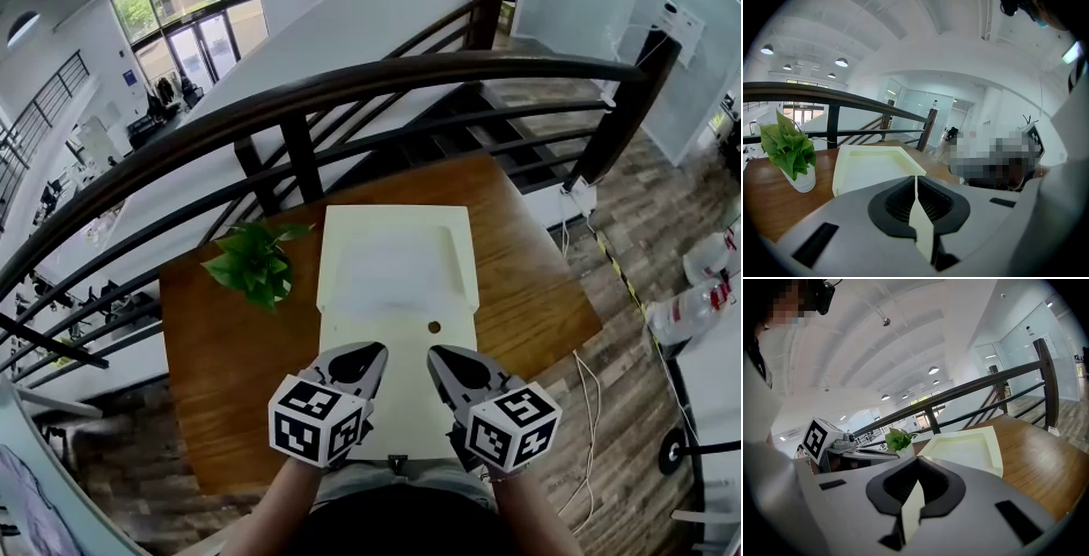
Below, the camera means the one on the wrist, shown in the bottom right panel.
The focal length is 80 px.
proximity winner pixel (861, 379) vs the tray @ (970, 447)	tray @ (970, 447)
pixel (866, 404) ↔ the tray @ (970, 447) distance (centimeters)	586
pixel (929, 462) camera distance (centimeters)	8
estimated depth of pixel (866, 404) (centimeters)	483
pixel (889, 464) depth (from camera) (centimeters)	8
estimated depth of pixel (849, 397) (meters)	3.96
